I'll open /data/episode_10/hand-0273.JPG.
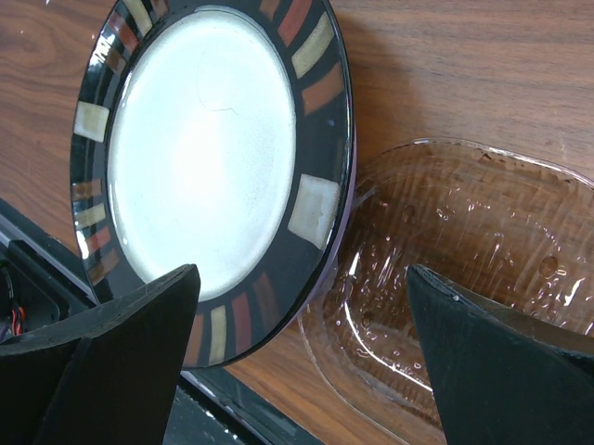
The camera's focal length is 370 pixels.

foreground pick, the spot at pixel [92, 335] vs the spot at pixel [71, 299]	spot at pixel [92, 335]
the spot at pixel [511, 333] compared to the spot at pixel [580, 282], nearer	spot at pixel [511, 333]
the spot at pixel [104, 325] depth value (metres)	0.08
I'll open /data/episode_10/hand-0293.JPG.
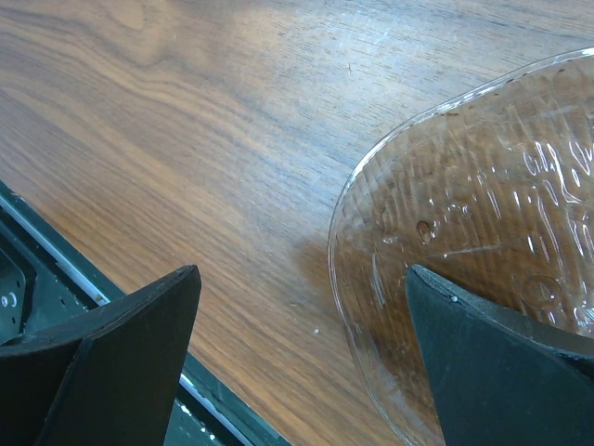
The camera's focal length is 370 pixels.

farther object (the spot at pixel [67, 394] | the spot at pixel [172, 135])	spot at pixel [172, 135]
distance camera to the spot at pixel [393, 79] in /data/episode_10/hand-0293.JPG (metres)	0.15
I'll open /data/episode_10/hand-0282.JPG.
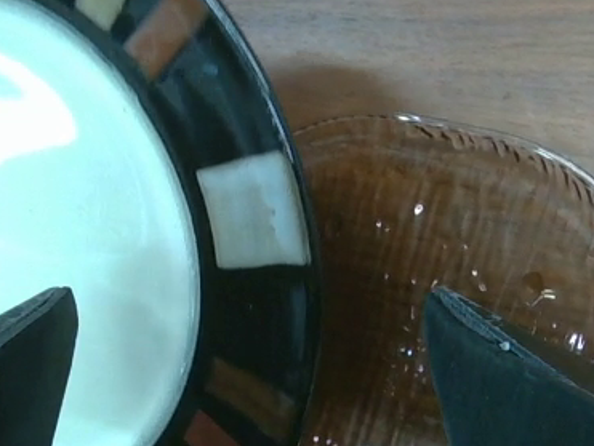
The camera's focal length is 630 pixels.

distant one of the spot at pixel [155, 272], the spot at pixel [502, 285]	spot at pixel [502, 285]
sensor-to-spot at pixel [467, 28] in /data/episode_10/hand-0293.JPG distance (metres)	0.13
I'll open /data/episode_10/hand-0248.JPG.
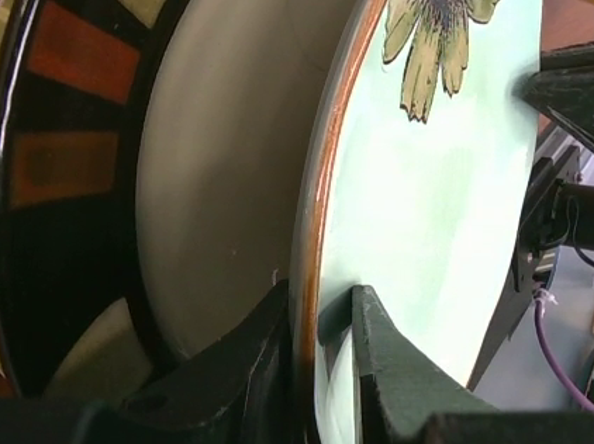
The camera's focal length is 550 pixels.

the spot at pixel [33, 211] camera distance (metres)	0.10
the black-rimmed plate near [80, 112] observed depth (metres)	0.10
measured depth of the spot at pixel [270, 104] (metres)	0.13
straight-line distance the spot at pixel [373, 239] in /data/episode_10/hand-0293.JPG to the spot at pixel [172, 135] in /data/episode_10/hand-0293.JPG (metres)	0.13
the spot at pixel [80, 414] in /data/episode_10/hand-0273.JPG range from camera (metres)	0.07
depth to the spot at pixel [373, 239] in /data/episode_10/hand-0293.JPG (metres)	0.15
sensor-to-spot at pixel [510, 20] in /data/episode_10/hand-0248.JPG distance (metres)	0.20
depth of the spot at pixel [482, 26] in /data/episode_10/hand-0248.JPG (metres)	0.19
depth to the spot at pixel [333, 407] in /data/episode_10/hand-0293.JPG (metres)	0.18
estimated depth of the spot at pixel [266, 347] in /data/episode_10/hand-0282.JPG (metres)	0.15
